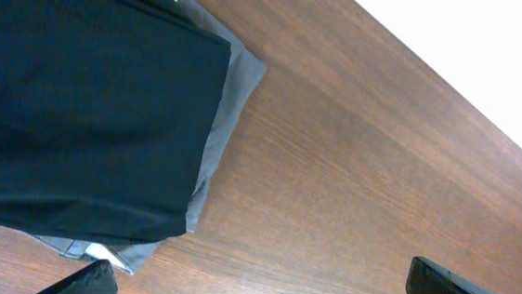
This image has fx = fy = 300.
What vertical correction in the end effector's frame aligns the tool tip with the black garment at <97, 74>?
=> The up/down offset of the black garment at <97, 74> from the tool axis, in the gripper's own frame, is 3.6 centimeters up.
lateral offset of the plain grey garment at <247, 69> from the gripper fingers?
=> 1.9 centimeters left to line up with the plain grey garment at <247, 69>.
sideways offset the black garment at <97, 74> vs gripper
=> For the black garment at <97, 74>: 12.4 centimeters left.
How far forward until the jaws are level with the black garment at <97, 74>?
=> Approx. 16.0 centimeters.
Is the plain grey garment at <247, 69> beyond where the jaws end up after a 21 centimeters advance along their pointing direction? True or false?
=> true
